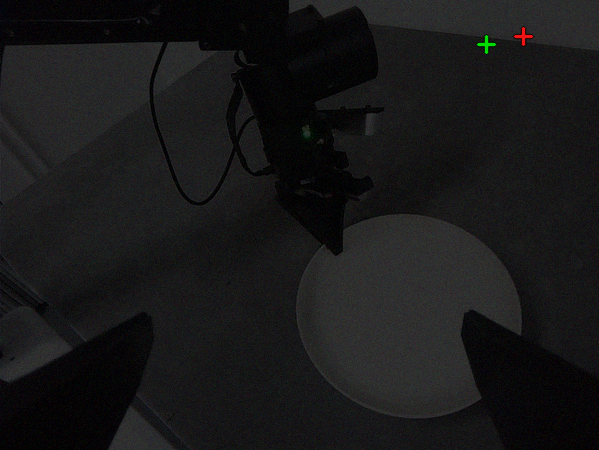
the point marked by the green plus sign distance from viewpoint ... 72.8 cm.
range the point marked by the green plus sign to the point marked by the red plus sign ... 5.7 cm.
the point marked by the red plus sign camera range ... 71.1 cm.
